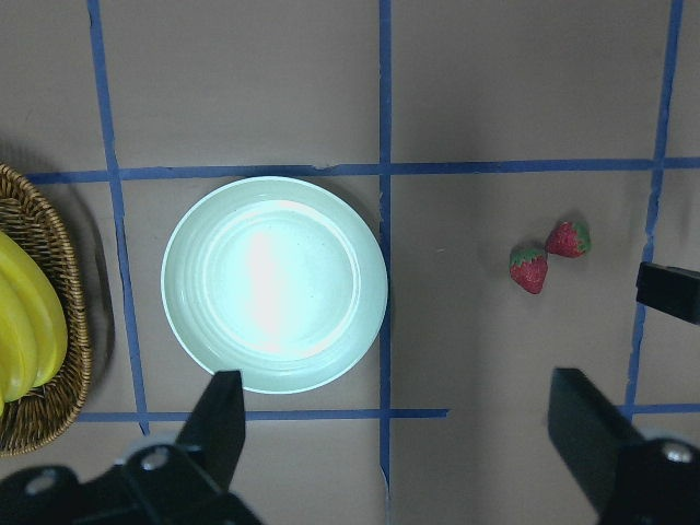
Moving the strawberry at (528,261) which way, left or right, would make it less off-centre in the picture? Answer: left
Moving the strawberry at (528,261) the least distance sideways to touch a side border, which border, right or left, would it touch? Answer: right
